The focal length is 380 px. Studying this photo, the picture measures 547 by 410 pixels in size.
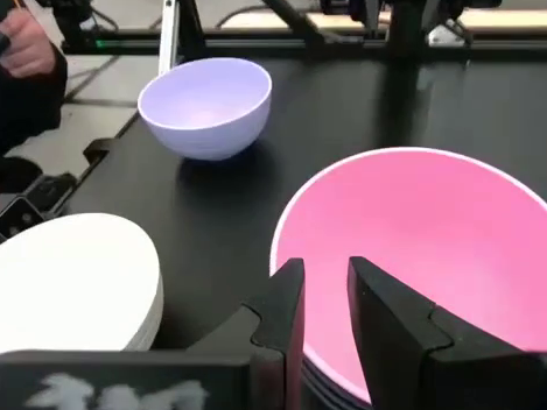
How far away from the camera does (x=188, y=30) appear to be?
24.81 inches

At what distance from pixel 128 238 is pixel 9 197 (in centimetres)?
17.1

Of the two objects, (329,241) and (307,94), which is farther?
(307,94)

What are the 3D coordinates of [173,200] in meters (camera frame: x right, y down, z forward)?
(-0.108, -0.004, 0.413)

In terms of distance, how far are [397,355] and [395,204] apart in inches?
7.19

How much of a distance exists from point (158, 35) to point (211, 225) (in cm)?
48.4

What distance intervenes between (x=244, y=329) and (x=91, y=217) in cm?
27.5

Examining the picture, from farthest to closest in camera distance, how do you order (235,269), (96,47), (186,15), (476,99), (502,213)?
(96,47) > (186,15) > (476,99) > (235,269) > (502,213)

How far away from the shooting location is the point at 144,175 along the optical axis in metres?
0.449

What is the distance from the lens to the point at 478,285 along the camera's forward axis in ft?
0.720

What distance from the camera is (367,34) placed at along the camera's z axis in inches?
23.90

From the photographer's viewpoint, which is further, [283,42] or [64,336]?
[283,42]

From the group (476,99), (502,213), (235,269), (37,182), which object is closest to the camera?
(502,213)

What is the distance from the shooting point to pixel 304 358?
157 millimetres

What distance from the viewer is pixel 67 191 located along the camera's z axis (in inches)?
17.37

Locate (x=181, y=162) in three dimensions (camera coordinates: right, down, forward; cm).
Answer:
(-11.0, -5.1, 45.9)

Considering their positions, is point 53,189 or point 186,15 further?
point 186,15

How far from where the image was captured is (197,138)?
0.379 m

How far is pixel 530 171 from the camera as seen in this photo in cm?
37.4

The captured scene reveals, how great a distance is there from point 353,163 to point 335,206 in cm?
2.9

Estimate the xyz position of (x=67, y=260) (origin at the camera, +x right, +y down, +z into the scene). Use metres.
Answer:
(-0.163, 0.044, 0.302)

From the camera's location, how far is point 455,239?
0.231 m

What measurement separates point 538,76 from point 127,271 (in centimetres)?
55.4
